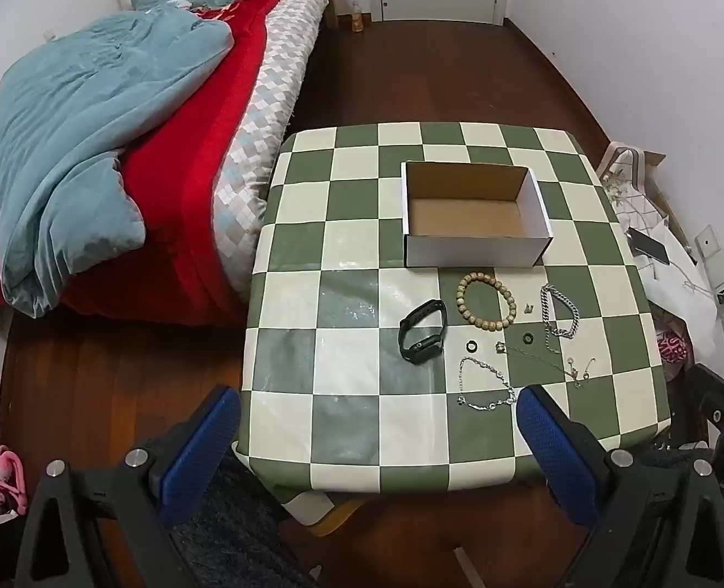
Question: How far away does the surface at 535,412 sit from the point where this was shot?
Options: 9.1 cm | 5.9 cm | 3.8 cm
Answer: 9.1 cm

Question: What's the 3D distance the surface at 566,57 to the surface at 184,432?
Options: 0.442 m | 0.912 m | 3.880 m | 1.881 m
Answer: 1.881 m

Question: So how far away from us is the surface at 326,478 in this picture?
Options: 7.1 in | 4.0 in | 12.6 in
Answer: 12.6 in

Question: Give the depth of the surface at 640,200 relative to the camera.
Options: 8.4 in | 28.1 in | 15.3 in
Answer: 28.1 in

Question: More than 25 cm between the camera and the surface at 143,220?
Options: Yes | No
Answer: Yes

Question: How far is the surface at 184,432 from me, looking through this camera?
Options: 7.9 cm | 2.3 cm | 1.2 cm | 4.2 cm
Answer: 7.9 cm

